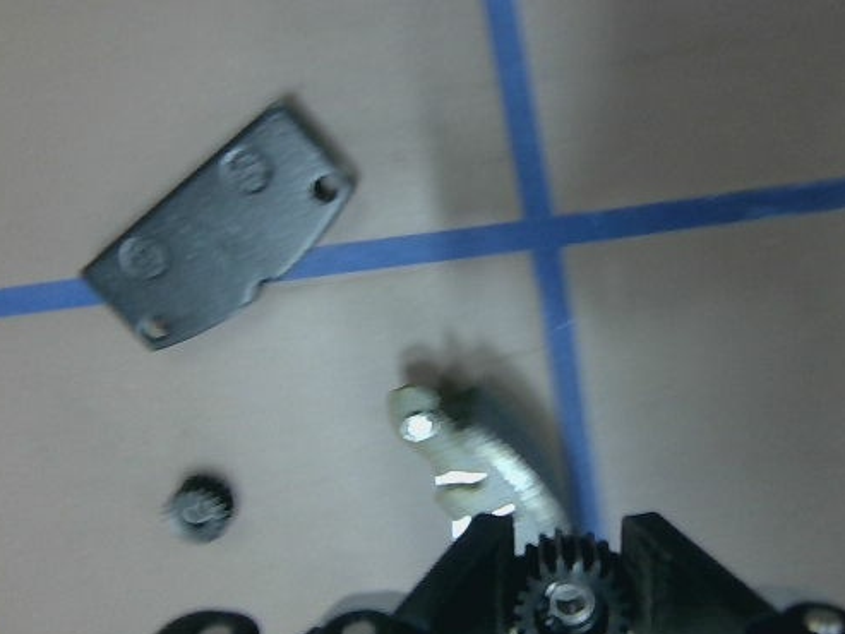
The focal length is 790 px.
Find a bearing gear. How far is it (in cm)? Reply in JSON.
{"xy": [573, 610], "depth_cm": 14.9}
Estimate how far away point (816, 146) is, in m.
0.224
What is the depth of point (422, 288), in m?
0.235
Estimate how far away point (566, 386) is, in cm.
24.4
